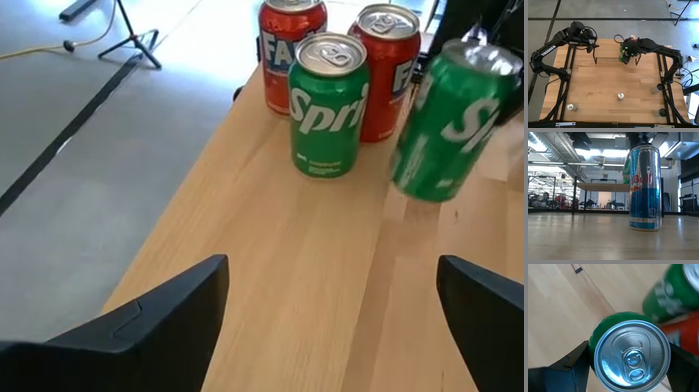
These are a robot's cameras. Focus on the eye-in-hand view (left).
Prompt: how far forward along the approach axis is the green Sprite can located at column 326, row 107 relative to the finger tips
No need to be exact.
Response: Around 20 centimetres.

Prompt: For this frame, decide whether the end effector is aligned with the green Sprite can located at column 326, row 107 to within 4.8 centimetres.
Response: Yes.

